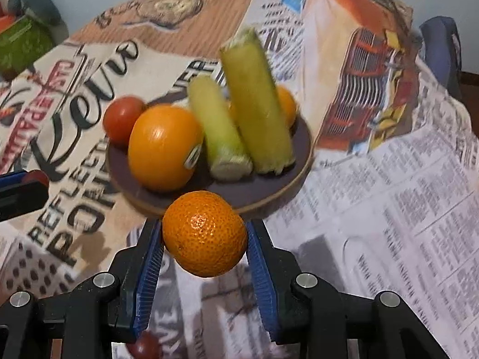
Could you tell me whether the small mandarin at (204,239) would fit into a gap 2 cm wide? Yes or no? No
How much distance lies between the newspaper-print tablecloth at (416,222) and the dark red grape at (145,348), point to point in centimetres? 21.5 cm
Work out how far the small mandarin at (204,239) is from the camera's viewpoint. Report lengths in centimetres. 10.1 cm
I want to know how far the plate at (295,171) is from the small mandarin at (204,239). Report lengths in centimetres. 13.5 cm
